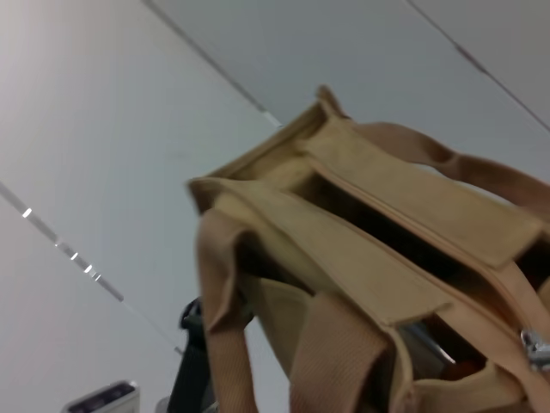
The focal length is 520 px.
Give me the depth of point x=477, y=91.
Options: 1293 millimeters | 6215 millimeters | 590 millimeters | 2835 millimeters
590 millimeters
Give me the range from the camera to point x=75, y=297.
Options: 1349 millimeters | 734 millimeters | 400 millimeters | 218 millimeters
734 millimeters
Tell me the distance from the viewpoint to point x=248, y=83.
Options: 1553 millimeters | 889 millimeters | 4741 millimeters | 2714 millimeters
889 millimeters
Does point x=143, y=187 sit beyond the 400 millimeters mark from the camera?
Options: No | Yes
Yes
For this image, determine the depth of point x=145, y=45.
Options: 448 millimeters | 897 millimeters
897 millimeters
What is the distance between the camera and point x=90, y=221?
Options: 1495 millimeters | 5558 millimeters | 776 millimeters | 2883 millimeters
776 millimeters
